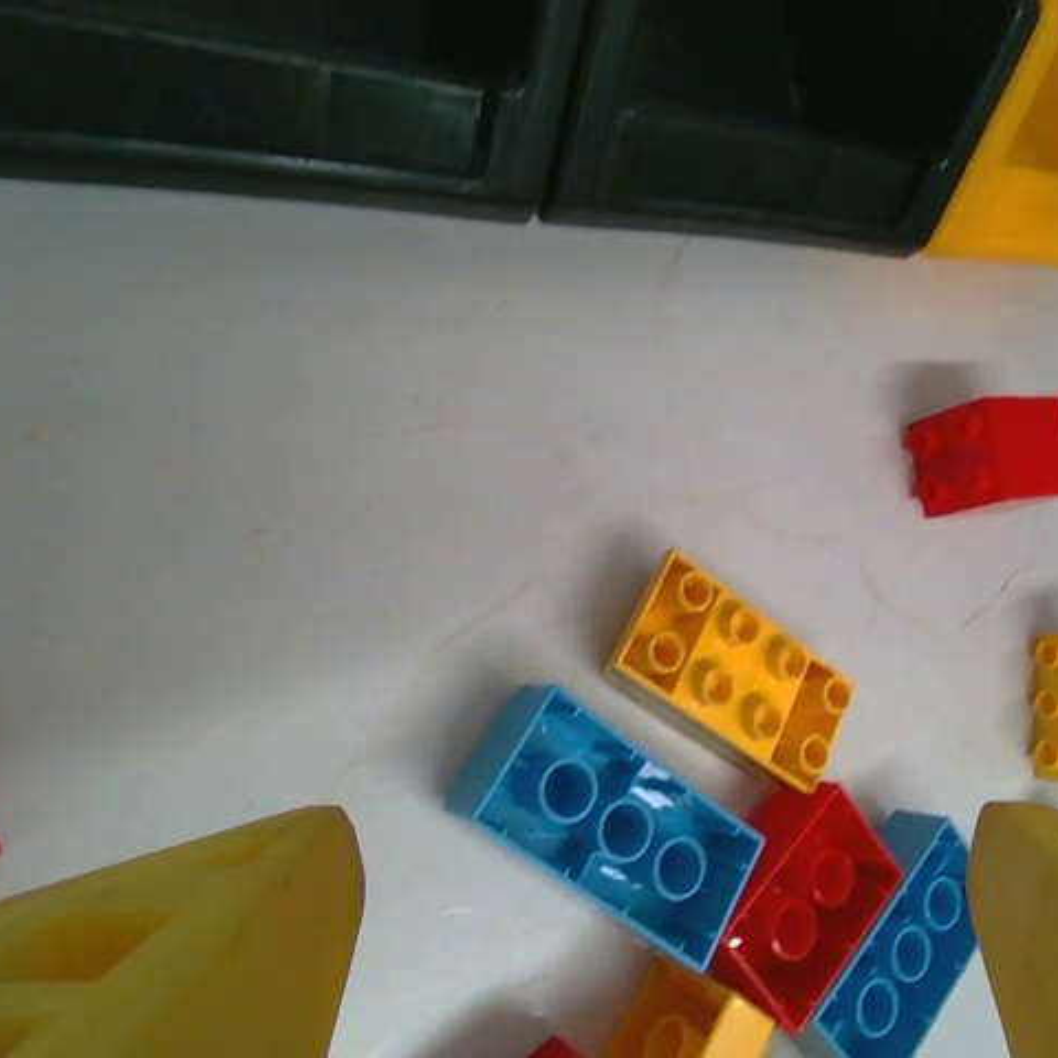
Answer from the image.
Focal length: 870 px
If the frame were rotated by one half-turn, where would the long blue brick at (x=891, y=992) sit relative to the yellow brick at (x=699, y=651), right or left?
left
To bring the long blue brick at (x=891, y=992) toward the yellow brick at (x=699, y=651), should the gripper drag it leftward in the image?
yes
